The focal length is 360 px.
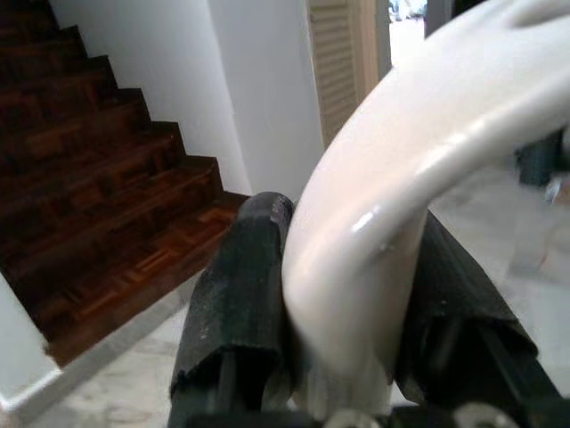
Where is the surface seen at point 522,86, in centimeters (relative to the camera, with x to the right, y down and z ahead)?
(4.1, -2.2, 6.3)

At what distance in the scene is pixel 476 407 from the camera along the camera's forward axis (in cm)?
8.0

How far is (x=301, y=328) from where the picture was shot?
63mm

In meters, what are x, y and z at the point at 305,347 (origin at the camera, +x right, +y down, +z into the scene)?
(0.003, 0.024, 0.065)

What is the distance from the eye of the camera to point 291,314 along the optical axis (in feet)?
0.208

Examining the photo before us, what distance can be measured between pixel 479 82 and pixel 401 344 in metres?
0.052

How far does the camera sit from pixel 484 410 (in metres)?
0.079

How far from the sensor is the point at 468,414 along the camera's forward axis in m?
0.080

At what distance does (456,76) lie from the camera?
7.2 centimetres

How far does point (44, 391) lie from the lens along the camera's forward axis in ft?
3.133

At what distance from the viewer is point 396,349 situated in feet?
0.226

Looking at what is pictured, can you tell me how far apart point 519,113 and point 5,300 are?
1106 mm

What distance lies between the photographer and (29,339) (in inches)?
36.15

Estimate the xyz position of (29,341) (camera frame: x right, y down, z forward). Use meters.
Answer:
(-0.658, 0.333, 0.919)
